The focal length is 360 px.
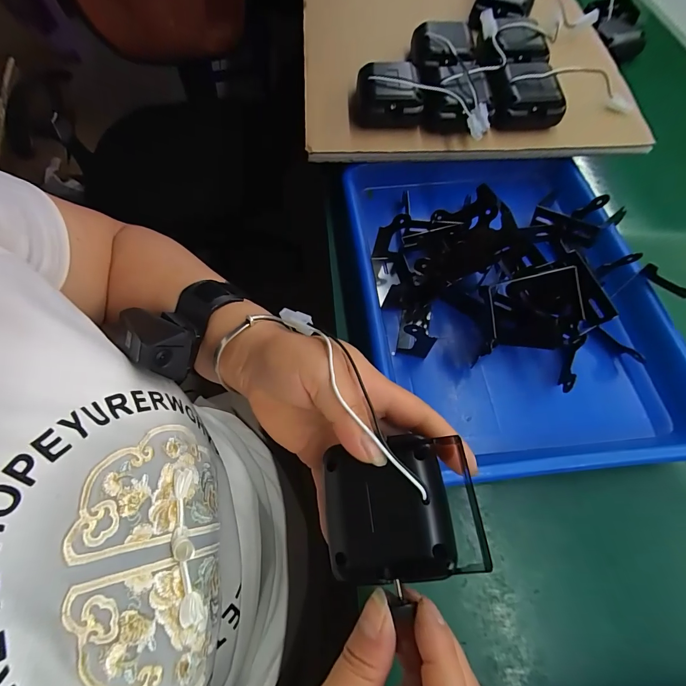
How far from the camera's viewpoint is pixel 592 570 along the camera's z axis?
259mm

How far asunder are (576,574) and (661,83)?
2.272 feet

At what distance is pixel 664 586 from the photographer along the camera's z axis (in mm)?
261

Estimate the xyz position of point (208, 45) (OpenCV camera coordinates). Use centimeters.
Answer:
(-38.9, -84.6, 102.7)

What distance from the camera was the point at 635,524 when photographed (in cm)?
27.7

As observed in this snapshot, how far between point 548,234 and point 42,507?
1.412ft

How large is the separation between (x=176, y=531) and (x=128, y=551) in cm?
2.7

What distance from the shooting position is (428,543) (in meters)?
0.178

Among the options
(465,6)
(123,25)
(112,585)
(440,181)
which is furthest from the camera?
(123,25)

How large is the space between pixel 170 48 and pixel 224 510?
1356 mm

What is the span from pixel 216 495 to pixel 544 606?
230mm

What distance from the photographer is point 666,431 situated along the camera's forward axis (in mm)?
297

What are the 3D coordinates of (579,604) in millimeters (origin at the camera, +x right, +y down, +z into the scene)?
(155, 173, 248)

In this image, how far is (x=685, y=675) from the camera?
0.239m

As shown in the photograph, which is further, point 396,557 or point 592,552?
point 592,552

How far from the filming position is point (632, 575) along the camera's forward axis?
0.860 feet

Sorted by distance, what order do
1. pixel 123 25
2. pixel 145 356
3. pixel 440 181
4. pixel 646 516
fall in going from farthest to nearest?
pixel 123 25, pixel 440 181, pixel 646 516, pixel 145 356

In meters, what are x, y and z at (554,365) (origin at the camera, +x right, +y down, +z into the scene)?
(0.178, 0.020, 0.321)

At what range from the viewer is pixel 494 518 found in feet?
0.877

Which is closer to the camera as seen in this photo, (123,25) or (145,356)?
(145,356)

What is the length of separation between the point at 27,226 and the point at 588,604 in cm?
42.3

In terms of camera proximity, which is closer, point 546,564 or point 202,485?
point 202,485

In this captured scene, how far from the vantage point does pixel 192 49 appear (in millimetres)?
1036
